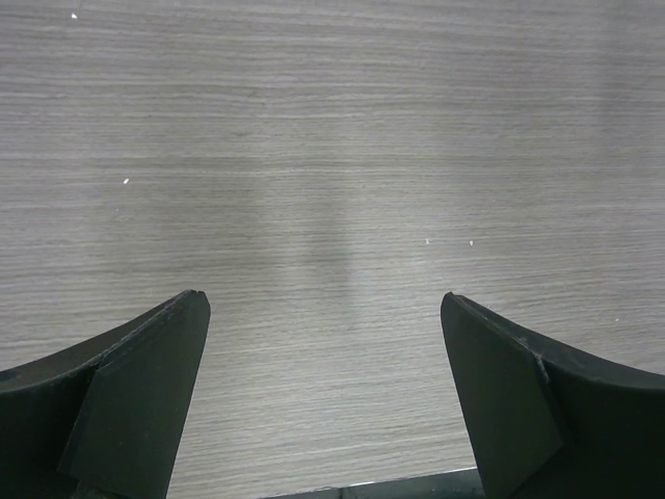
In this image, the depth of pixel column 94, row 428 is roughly 7.8cm.
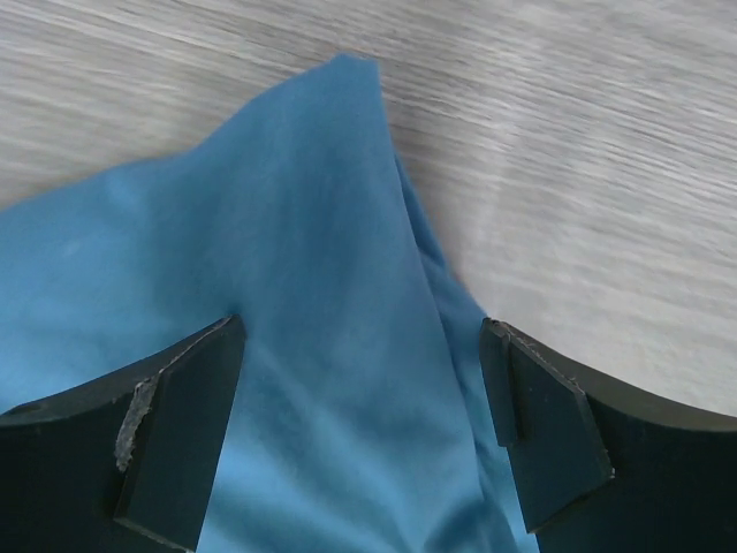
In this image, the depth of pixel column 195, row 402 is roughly 10.9cm.
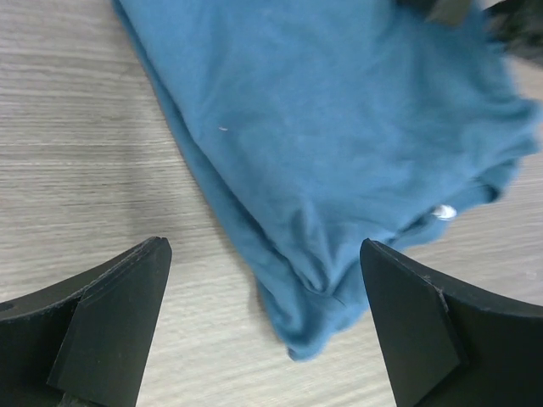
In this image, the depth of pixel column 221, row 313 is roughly 22.1cm.
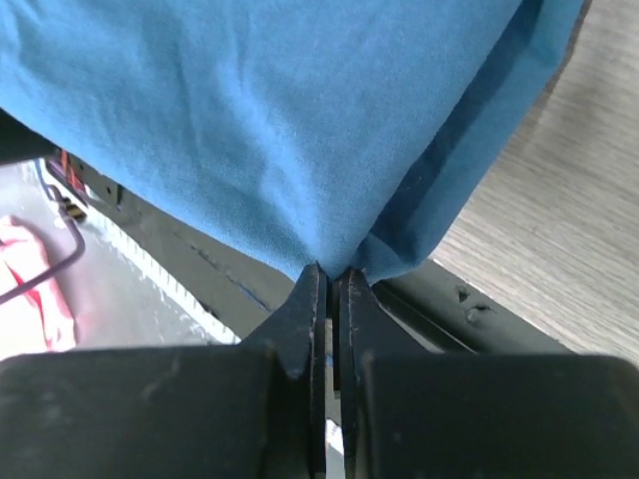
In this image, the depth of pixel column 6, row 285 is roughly 52.8cm.
